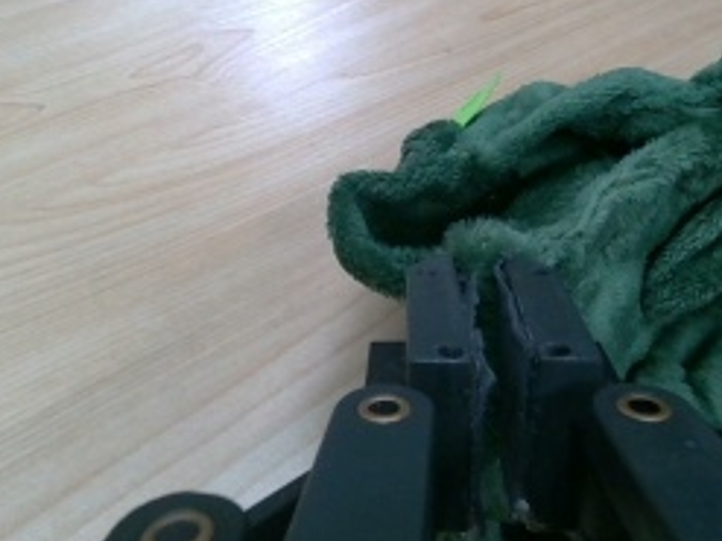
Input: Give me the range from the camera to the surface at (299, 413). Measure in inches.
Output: 8.0 in
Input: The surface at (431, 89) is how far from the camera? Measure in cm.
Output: 29.3 cm
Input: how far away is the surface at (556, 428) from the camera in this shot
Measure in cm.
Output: 7.3 cm
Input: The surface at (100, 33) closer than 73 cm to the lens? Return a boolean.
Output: True
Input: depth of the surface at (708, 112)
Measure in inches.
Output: 6.0 in
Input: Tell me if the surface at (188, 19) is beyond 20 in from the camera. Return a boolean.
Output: False
